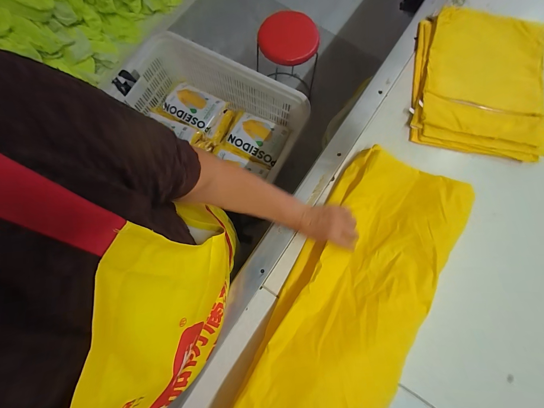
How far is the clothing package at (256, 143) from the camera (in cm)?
126.3
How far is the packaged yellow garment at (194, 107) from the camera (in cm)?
130.1
